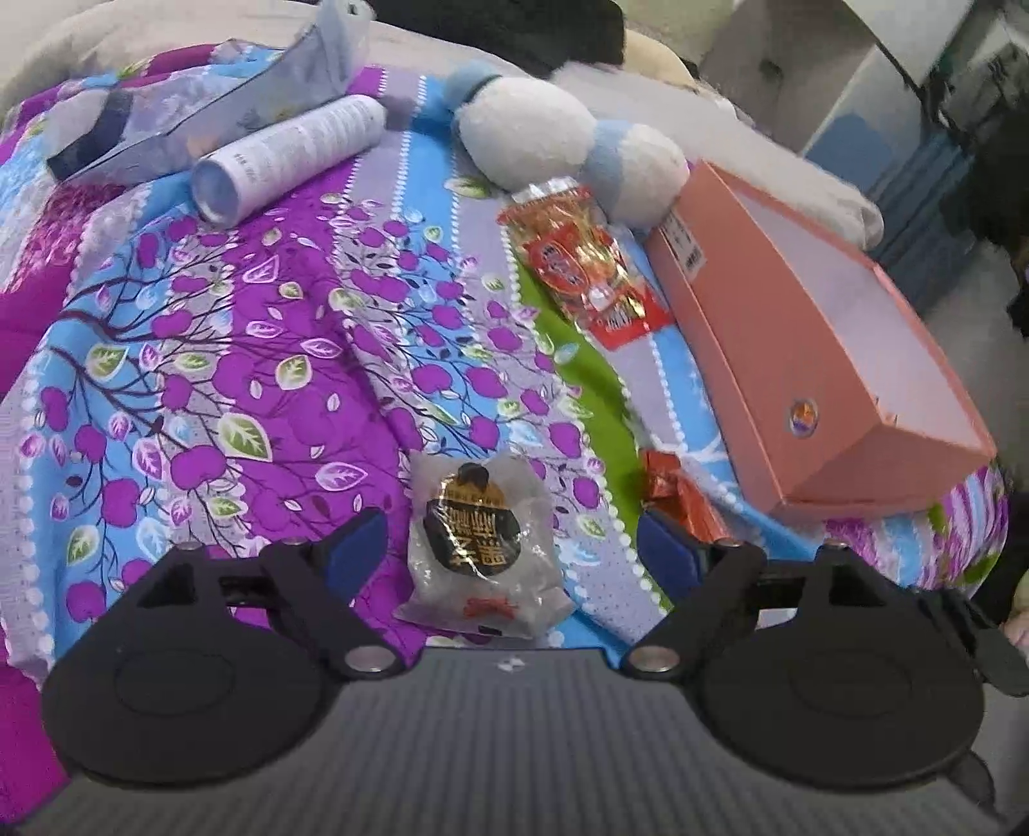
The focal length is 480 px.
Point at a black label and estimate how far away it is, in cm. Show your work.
Position in the image: (483, 547)
Opposite edges: (446, 477), (494, 576)
Size in the image = sqrt((494 - 446)^2 + (576 - 477)^2) = 110 px
Real size: about 4.4 cm
Distance from the camera = focal length * real size / size in the image = 480 * 4.4 / 110 = 19.2 cm
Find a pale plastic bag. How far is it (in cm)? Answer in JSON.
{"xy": [192, 122], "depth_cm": 24.1}
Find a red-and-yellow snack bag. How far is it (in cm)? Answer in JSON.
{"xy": [572, 256], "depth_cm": 36.6}
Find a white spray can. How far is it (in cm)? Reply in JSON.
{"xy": [289, 154], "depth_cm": 30.0}
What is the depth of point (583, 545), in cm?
23.4
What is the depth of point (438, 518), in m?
0.18
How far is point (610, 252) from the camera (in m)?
0.38
